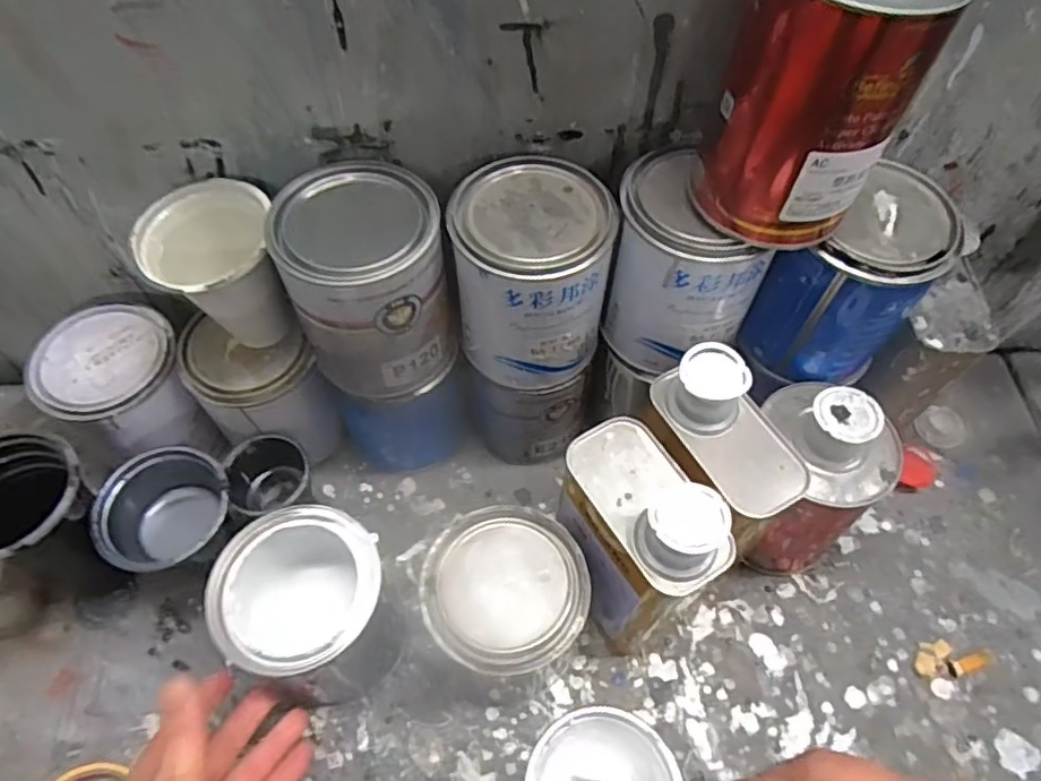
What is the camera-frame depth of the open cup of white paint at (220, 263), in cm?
49.1
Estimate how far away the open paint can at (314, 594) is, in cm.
49.8
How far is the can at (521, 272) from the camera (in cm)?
48.5
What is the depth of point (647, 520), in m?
0.453
